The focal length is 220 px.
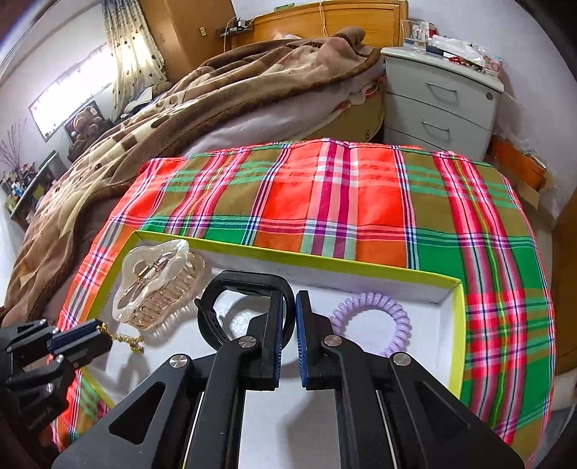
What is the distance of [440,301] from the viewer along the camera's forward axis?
0.392 ft

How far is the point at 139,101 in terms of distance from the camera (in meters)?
1.480

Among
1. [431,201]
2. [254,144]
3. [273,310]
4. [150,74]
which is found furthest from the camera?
[150,74]

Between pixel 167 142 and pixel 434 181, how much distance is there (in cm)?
48.7

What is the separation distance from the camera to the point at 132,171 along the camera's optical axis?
0.382 metres

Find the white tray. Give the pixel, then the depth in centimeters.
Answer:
[456,325], 9.3 centimeters

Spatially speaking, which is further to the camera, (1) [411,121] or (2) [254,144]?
(1) [411,121]

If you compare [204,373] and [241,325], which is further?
[241,325]

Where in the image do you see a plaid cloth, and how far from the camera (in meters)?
(360, 202), 0.185 meters

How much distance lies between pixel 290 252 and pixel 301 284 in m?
0.029

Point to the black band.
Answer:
(216, 307)

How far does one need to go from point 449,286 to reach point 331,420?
107mm

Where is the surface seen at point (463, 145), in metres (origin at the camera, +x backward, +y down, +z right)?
(-0.487, -0.307, 0.562)

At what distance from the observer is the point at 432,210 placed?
167 millimetres

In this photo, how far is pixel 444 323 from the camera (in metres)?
0.109

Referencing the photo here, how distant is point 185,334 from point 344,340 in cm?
12.6

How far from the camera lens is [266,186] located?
0.212 m

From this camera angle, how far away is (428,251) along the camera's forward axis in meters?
0.150

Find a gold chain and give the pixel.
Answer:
(126, 339)

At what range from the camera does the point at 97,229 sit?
35.4 cm

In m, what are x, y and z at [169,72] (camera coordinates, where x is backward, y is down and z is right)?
(-1.510, -1.711, -1.188)
